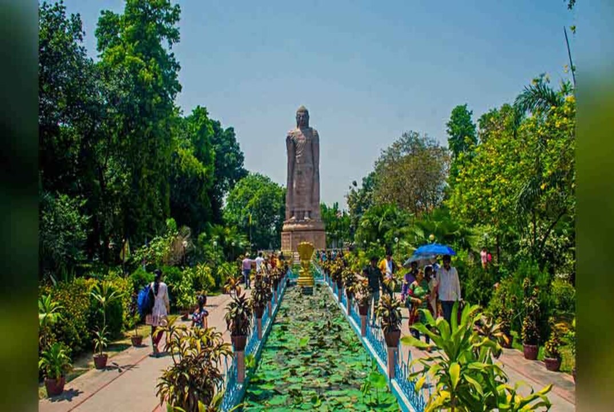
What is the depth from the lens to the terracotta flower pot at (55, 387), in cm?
718.4
